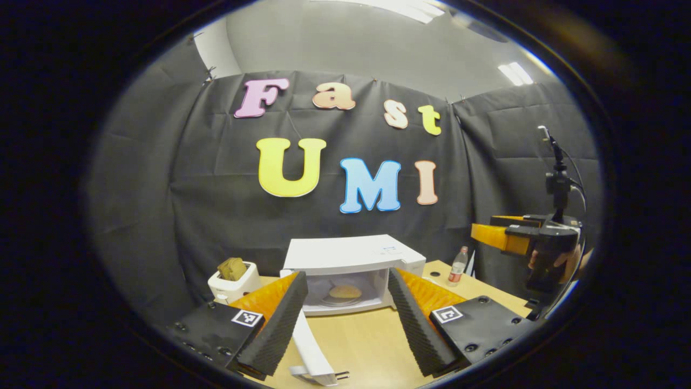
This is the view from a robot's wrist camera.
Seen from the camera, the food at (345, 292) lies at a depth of 21 in.
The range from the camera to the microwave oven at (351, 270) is 18 in.
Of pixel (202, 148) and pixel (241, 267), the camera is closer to pixel (241, 267).
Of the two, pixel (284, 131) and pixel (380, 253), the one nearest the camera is pixel (380, 253).
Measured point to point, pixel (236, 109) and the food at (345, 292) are 44 in apart.
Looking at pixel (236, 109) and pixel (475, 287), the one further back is pixel (236, 109).
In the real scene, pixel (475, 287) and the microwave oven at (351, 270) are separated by 26 in, point to point.
